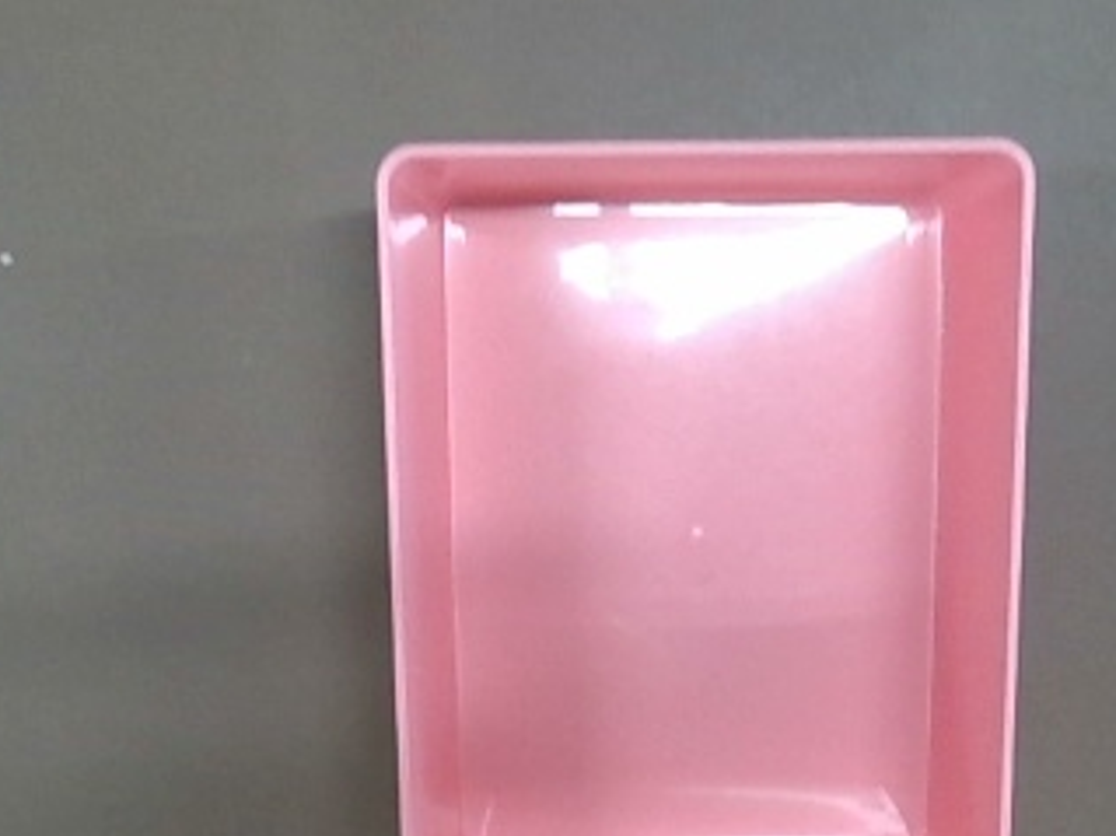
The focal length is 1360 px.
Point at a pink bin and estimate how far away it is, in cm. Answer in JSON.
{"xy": [708, 379], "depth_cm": 60.2}
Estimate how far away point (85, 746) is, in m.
0.629
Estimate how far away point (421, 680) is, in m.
0.556
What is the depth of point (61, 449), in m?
0.605
